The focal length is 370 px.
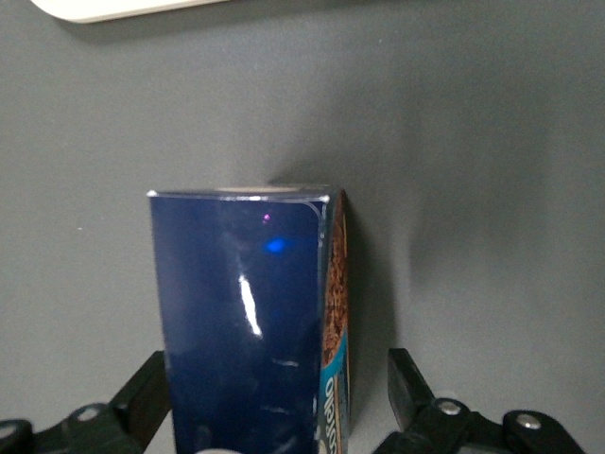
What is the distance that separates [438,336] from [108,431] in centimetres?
15.8

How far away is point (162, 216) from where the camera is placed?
0.358ft

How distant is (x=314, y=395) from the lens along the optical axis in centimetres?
10.9

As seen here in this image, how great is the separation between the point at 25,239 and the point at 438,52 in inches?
10.28

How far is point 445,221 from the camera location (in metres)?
0.186

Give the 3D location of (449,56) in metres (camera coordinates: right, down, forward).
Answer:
(0.070, -0.085, 0.176)

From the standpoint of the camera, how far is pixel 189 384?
117mm

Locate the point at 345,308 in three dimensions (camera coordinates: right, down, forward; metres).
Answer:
(0.019, 0.037, 0.175)

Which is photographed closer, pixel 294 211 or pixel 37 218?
pixel 294 211

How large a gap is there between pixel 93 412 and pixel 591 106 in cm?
23.4

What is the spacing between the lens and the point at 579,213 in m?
0.178

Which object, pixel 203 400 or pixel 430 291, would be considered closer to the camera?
pixel 203 400

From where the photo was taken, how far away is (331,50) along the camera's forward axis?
0.183 m

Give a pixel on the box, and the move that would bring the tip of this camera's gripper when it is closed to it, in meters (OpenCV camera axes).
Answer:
(248, 322), offset (-0.005, -0.025, -0.054)

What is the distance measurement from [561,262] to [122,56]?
255 mm

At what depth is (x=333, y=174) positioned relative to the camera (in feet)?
0.627

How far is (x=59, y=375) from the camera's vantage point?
23.9cm
